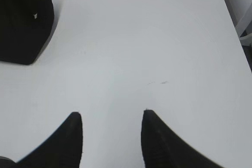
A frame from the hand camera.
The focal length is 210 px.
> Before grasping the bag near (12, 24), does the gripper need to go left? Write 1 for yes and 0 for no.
1
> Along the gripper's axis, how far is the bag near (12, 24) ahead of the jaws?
9.5 inches
